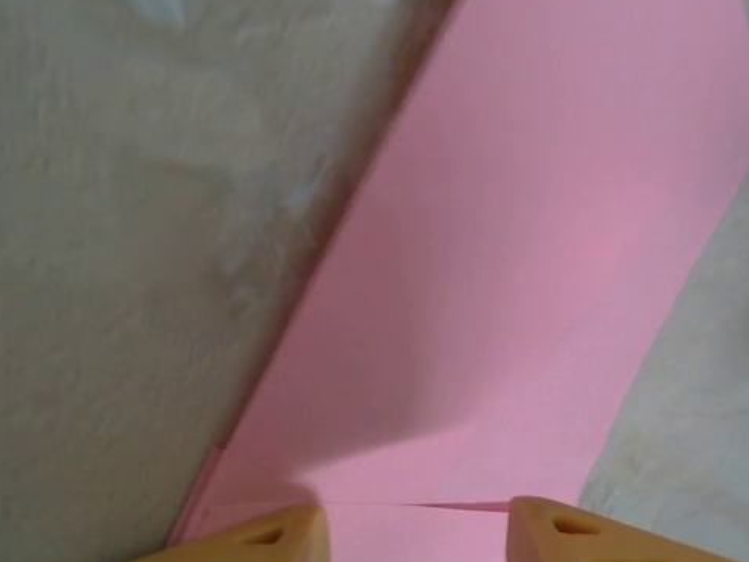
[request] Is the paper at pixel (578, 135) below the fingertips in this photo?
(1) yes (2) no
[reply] (2) no
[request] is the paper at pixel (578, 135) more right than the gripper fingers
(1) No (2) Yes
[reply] (2) Yes
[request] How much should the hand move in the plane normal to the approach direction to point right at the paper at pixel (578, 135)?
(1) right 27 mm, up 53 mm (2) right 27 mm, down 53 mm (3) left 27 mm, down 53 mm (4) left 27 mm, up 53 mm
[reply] (1) right 27 mm, up 53 mm
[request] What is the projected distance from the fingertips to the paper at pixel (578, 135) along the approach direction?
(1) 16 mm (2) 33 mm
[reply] (2) 33 mm
